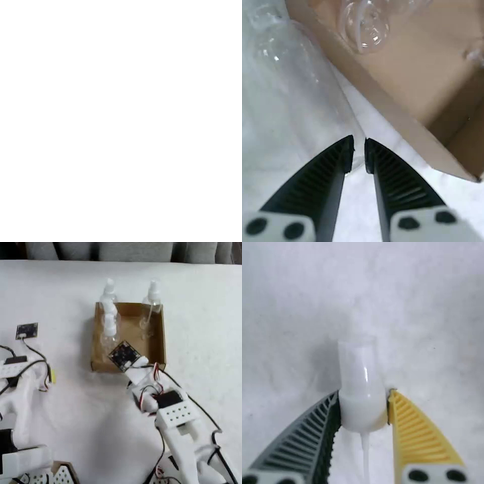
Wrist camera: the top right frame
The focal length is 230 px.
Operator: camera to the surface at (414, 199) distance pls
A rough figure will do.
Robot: It's about 3 inches away.
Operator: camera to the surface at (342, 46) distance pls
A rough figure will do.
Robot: It's about 5 inches away.
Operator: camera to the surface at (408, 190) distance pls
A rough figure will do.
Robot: It's about 4 inches away.
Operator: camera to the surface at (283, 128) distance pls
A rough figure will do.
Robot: It's about 6 inches away.
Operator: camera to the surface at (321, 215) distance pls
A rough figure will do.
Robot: It's about 3 inches away.
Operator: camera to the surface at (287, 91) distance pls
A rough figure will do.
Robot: It's about 7 inches away.
